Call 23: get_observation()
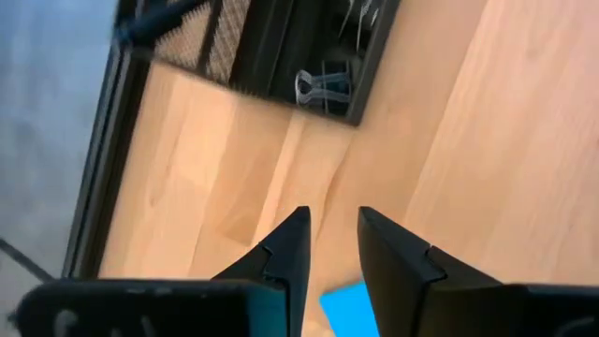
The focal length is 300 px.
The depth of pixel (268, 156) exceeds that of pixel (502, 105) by 5.2 cm.
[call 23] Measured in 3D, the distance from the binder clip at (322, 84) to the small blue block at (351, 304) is 14.5 cm.
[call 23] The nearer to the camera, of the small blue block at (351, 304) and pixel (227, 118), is the small blue block at (351, 304).
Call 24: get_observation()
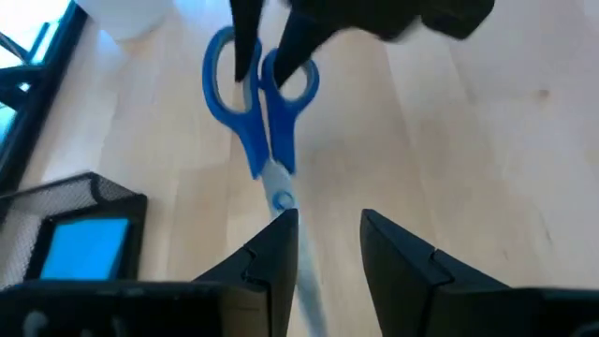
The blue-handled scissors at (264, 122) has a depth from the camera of 18.1 cm.
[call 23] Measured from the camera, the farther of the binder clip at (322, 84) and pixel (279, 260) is the binder clip at (322, 84).
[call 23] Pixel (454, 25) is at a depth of 17.9 cm.
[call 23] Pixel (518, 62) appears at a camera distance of 16.8 cm.
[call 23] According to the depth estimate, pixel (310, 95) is 20.1 cm from the camera.
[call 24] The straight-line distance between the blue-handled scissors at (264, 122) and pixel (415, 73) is 13.4 cm.
